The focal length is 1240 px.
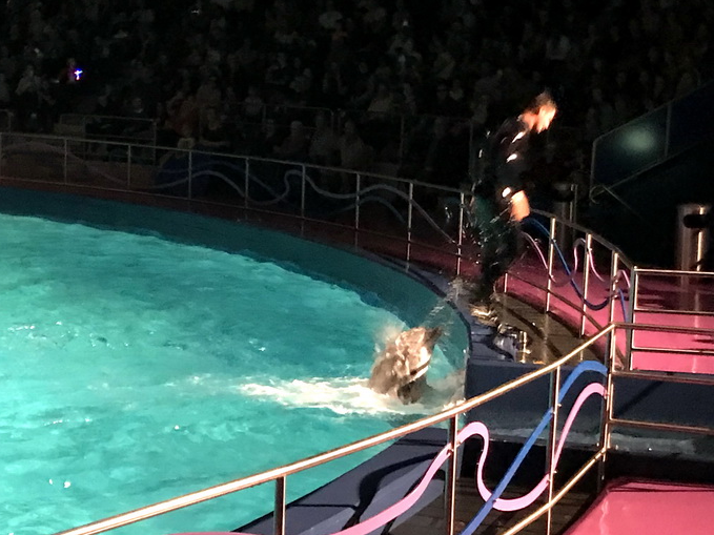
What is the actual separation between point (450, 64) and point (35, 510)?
1088 cm

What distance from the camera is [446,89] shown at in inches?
647

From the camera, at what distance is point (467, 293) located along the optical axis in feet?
34.6

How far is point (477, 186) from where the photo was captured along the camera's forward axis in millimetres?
8577

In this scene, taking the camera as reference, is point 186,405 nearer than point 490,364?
No

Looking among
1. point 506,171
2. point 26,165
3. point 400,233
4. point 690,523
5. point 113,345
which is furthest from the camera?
point 26,165

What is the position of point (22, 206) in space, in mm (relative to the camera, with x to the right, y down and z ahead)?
(-4585, -839, 16793)

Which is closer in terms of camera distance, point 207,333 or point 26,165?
point 207,333

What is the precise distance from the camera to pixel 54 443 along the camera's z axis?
808 cm

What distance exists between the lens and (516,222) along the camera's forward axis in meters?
8.76

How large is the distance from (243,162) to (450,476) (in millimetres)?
12336

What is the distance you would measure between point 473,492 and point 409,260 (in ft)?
20.4

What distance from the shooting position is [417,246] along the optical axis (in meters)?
13.3

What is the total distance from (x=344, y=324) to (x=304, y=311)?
63 cm

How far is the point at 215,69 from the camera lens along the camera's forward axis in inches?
731

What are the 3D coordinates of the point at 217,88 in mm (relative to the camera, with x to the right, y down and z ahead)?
(-2044, -2610, 18079)

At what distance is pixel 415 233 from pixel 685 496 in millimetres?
7893

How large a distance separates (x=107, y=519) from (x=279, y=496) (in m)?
0.74

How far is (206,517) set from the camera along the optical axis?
7.27 metres

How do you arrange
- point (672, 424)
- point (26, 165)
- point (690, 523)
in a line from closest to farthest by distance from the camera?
point (690, 523), point (672, 424), point (26, 165)

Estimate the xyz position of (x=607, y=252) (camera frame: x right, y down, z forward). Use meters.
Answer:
(2.61, -0.15, 13.09)

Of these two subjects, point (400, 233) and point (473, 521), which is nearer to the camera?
point (473, 521)

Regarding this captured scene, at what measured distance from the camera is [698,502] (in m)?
6.19
